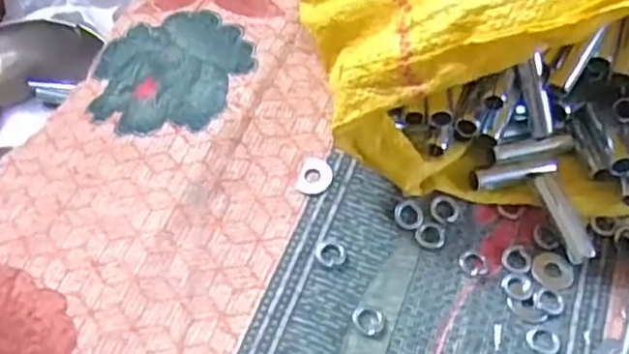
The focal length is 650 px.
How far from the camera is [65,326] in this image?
0.270 meters

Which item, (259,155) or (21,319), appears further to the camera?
(259,155)

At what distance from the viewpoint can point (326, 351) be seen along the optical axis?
10.55 inches

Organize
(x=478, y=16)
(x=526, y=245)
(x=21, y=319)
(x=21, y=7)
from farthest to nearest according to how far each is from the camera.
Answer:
(x=21, y=7) → (x=526, y=245) → (x=21, y=319) → (x=478, y=16)

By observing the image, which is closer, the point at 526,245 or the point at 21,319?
the point at 21,319

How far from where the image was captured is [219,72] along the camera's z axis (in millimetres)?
338

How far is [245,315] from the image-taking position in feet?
0.899

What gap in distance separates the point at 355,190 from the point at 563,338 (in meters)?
0.110

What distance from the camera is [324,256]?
28.8cm

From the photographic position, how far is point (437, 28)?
0.788 feet

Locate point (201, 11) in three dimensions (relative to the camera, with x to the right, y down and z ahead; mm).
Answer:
(-64, -94, 370)

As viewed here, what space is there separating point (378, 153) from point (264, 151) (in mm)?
58

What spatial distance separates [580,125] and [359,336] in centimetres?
15.6

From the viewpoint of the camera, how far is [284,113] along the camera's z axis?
1.066 ft

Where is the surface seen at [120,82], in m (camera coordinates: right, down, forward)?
(-0.105, -0.051, 0.355)

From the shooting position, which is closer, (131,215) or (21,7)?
(131,215)

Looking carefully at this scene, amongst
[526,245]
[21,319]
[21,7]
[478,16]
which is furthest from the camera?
[21,7]

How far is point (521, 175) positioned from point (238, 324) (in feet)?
0.493

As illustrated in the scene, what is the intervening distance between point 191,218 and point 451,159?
0.125m

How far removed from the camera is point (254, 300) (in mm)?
278

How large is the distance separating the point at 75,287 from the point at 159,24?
16.3 centimetres

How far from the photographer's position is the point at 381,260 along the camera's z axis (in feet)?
0.958

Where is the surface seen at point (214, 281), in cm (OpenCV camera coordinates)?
(-4.3, 4.5, 28.1)
